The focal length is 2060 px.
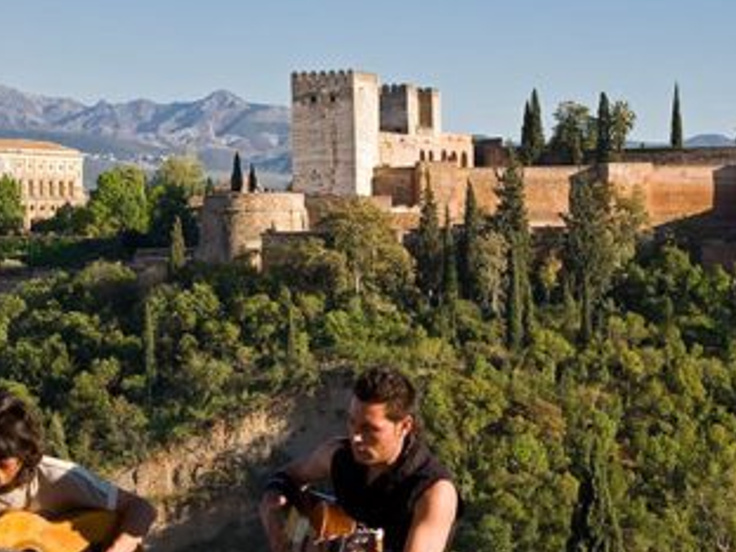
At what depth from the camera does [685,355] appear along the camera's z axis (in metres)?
39.5

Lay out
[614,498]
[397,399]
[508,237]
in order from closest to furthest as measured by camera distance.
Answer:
1. [397,399]
2. [614,498]
3. [508,237]

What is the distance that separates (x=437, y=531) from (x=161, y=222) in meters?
44.6

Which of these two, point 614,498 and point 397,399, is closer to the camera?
point 397,399

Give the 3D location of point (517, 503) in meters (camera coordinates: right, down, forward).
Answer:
(2.53, 3.84, 34.62)

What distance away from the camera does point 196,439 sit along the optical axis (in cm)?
3804

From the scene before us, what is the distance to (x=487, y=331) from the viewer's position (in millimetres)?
39518

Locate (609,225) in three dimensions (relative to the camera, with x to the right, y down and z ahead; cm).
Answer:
(493, -103, 4206)

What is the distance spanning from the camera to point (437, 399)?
36936mm

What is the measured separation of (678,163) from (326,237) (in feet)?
27.8

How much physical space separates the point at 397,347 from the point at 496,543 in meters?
6.60

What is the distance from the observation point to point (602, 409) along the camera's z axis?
125ft

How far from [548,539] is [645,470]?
309 centimetres

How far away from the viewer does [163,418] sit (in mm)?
38640

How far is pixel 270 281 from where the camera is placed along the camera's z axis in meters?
41.7

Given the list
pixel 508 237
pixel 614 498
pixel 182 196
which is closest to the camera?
pixel 614 498

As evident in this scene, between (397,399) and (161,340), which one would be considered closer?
(397,399)

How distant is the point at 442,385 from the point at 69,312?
9359 mm

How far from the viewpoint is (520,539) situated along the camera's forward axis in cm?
3404

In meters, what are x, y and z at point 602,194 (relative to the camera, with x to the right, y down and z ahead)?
(4.98, -1.72, 43.83)

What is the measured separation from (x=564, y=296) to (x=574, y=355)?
2.23m

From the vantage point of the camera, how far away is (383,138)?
51.0m

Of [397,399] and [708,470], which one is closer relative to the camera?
[397,399]
